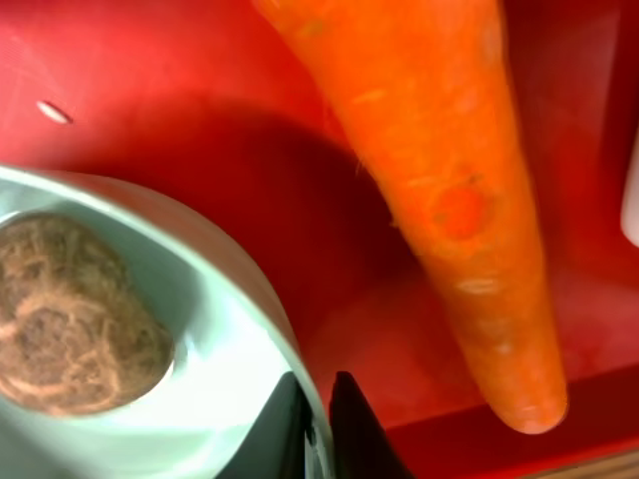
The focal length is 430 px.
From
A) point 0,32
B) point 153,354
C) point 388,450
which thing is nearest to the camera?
point 388,450

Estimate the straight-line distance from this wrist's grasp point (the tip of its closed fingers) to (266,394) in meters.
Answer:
0.028

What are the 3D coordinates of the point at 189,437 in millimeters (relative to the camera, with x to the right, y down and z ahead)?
(-38, 58, 126)

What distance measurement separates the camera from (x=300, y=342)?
0.116 m

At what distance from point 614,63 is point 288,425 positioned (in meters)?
0.101

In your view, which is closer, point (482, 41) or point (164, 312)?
point (482, 41)

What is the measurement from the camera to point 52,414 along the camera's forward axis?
108 millimetres

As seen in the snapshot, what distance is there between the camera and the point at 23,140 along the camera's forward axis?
9.5cm

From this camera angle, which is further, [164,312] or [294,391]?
[164,312]

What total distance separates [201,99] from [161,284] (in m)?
0.046

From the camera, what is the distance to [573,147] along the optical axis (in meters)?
0.100

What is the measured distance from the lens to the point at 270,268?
0.108m

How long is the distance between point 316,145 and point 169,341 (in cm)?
6.3

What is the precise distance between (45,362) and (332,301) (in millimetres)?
69

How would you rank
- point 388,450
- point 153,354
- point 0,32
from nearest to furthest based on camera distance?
point 388,450 → point 0,32 → point 153,354

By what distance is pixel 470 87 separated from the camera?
6.8 cm

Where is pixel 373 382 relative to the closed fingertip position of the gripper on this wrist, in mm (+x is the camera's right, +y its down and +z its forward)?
(15, 6, 26)

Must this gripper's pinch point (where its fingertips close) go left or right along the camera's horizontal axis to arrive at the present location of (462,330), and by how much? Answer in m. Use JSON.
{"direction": "right", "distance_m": 0.033}

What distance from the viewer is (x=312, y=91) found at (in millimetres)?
94

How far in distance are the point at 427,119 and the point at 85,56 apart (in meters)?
0.071

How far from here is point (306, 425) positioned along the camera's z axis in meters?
0.082

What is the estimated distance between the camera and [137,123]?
0.310 ft

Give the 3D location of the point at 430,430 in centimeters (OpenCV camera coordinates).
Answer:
(3.2, 5.5, 12.4)

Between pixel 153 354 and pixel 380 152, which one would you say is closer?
pixel 380 152

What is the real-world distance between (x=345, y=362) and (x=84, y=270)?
69 millimetres

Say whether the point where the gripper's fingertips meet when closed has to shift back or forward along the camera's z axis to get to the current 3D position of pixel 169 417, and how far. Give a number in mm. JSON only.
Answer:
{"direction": "forward", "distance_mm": 29}

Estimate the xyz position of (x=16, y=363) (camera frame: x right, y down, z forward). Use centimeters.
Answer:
(-7.1, 2.9, 10.0)
